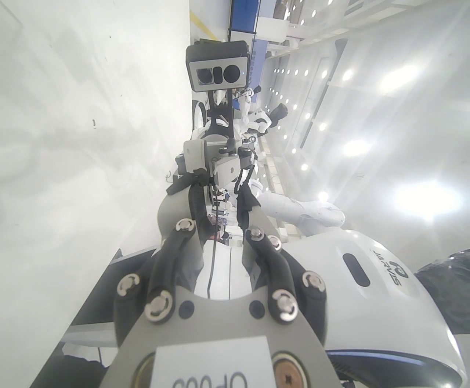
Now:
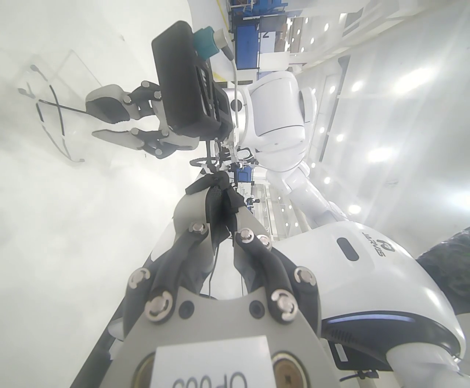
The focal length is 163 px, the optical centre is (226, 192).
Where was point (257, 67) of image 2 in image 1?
[253, 31]
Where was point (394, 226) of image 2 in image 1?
[353, 215]
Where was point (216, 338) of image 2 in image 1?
on the gripper
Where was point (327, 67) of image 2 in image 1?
[323, 47]
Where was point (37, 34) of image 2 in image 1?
out of view
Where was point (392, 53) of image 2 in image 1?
[387, 44]
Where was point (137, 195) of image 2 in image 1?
[74, 192]
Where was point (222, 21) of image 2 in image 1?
out of view
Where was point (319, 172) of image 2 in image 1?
[298, 159]
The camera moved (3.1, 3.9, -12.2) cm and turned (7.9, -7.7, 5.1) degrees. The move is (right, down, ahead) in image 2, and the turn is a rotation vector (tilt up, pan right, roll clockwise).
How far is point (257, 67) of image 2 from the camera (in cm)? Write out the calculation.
Same point in image 1: (253, 31)
Lens distortion: small
Corrected for the turn = (253, 31) rotated by (-7.9, 7.7, -5.1) degrees = (259, 65)
Shift in x = 259 - 257 = 2 px, too small to triangulate
Depth by eye: about 500.1 cm
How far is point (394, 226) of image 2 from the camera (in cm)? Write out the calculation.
Same point in image 1: (353, 215)
Lens distortion: small
Corrected for the turn = (353, 215) rotated by (-7.9, 7.7, -5.1) degrees = (400, 229)
Shift in x = 400 - 394 = 6 px, too small to triangulate
Depth by eye: about 408.3 cm
